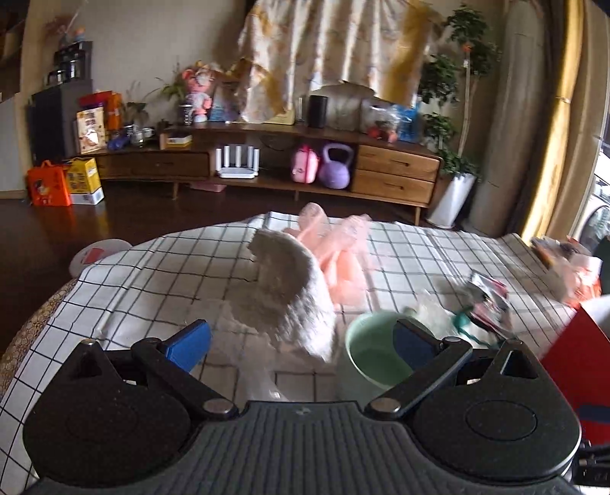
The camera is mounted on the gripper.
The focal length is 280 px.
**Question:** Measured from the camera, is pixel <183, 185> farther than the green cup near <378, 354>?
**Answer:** Yes.

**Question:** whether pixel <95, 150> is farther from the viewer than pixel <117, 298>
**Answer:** Yes.

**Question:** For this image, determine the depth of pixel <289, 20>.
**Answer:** I'd estimate 1.28 m.

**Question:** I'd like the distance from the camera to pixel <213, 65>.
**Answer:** Roughly 1.48 m.

